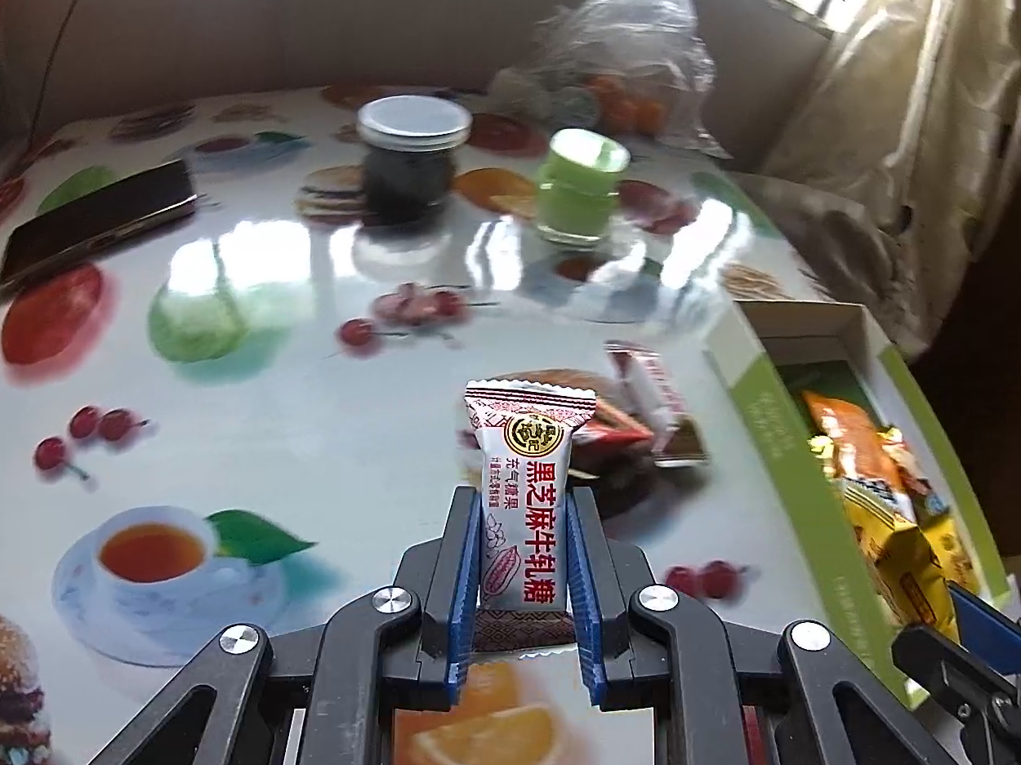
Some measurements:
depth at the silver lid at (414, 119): 0.281 meters
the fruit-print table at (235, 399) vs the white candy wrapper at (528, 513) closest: The white candy wrapper
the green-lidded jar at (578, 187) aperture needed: 0.053 meters
